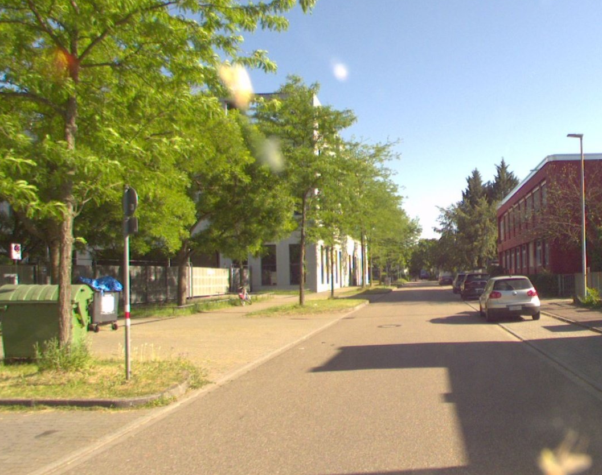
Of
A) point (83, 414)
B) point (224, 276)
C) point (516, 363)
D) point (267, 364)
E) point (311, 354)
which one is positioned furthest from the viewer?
point (224, 276)

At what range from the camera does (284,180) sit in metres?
29.2

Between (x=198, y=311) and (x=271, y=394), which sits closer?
(x=271, y=394)

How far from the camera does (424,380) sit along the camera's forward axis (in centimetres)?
788

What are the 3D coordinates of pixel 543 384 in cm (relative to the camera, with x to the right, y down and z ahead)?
(334, 201, 700)

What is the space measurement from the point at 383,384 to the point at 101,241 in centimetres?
2675

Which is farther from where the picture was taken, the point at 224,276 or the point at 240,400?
the point at 224,276

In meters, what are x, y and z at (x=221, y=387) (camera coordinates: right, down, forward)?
(-1.09, 2.20, 8.55)

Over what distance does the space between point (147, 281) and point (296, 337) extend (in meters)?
21.0

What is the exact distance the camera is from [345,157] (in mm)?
23058

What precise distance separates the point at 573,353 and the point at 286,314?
1520 cm

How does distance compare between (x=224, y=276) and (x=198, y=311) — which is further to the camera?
(x=224, y=276)

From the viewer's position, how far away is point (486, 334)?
13534mm

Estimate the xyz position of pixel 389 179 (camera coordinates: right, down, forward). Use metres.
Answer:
(9.37, -5.82, 56.23)

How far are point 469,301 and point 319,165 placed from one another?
13.6 metres

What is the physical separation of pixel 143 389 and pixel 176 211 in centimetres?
1014

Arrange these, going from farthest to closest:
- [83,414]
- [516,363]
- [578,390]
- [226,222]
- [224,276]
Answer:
[224,276] > [226,222] > [516,363] > [83,414] > [578,390]

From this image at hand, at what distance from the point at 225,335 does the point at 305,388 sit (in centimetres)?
834

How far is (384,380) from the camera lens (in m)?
7.92

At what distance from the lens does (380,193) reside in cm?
4815

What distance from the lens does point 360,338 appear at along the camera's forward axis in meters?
13.6

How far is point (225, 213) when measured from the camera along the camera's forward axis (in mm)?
27318

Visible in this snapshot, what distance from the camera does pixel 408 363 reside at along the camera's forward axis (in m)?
9.25
